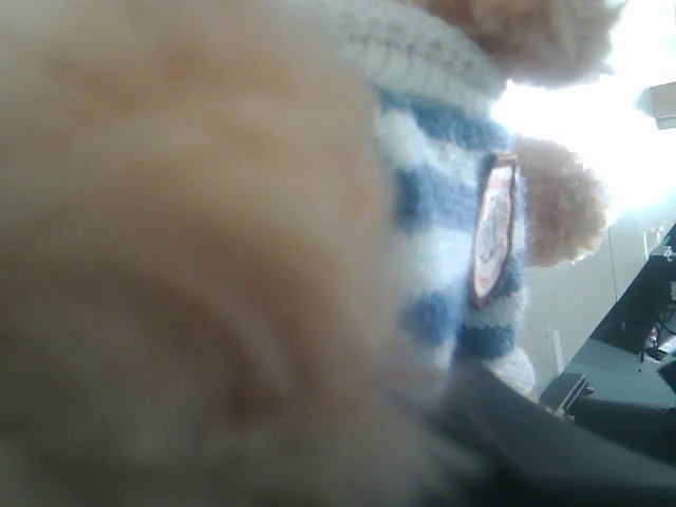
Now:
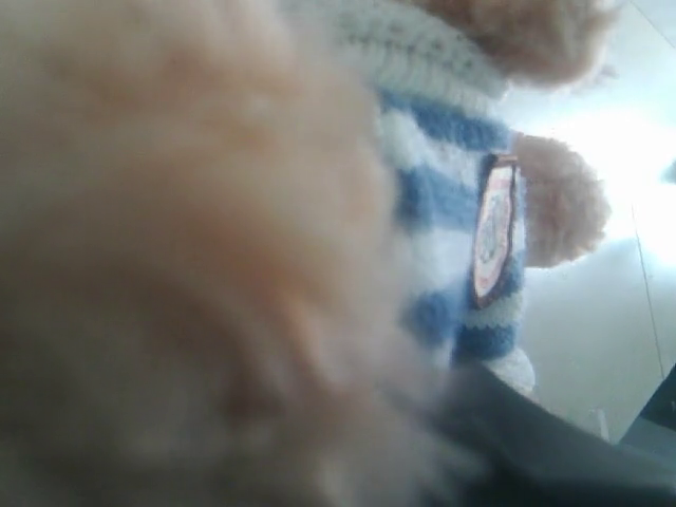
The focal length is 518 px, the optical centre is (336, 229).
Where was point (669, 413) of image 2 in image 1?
[620, 334]
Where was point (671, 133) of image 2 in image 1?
[638, 58]
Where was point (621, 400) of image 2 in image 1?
[576, 321]
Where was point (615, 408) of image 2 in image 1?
[570, 328]
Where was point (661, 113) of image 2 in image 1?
[630, 37]
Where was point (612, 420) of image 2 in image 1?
[566, 340]
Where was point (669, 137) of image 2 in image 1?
[636, 62]
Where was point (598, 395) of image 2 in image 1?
[554, 316]
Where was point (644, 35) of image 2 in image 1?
out of view
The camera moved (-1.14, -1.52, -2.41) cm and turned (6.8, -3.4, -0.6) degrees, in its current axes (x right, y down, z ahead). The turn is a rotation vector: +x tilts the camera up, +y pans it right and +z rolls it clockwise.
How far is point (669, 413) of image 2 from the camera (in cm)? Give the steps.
In image 1: (620, 334)
Lens distortion: small
Without the rotation = (620, 334) rotated by (-6.8, 3.4, 0.6) degrees = (670, 408)
Shift in y = 408 - 413 = -5 px, too small to triangulate
Depth ~ 105.0 cm
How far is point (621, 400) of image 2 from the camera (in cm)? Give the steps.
In image 1: (576, 321)
Lens distortion: small
Without the rotation = (576, 321) rotated by (-6.8, 3.4, 0.6) degrees = (621, 393)
Shift in y = 393 - 400 = -7 px, too small to triangulate
Depth ~ 61.7 cm
